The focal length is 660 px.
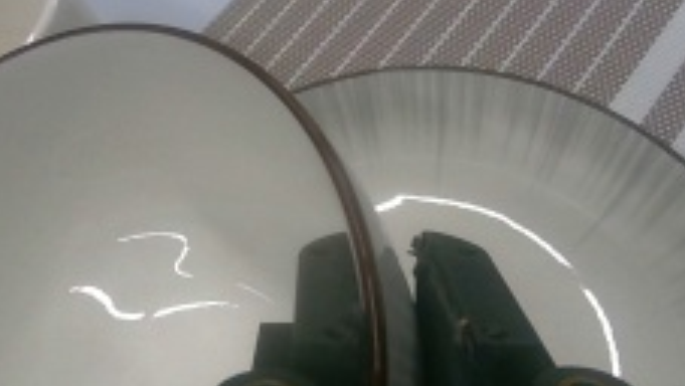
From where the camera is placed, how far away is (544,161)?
19.1cm

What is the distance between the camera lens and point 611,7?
0.233 metres

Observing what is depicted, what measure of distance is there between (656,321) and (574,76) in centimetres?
9.0

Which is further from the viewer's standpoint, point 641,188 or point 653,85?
point 653,85

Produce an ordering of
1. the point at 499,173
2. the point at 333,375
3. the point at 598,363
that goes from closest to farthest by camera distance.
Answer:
the point at 333,375, the point at 598,363, the point at 499,173

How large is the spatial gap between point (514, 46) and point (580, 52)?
0.022 metres

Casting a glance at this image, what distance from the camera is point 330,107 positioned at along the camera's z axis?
202 millimetres

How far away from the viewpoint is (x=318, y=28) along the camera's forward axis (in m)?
0.257

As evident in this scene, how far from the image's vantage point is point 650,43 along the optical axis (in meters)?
0.223

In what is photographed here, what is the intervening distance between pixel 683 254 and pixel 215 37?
0.611 ft

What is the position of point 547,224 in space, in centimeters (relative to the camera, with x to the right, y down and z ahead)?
(5.8, 0.9, 18.9)

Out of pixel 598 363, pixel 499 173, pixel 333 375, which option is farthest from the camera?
pixel 499 173

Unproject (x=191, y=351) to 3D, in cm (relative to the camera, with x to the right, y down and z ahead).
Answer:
(-3.7, 3.9, 15.9)

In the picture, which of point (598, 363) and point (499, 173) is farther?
point (499, 173)

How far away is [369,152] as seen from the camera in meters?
0.207

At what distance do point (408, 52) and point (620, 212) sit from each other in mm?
98

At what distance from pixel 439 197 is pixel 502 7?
8.5 centimetres

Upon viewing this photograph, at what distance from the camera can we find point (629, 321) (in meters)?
0.171

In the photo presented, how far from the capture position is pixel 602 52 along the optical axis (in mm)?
225

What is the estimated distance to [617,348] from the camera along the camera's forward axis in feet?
0.557

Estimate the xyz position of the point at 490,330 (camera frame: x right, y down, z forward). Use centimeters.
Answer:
(1.7, 1.6, 7.4)

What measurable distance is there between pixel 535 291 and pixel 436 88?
0.065m
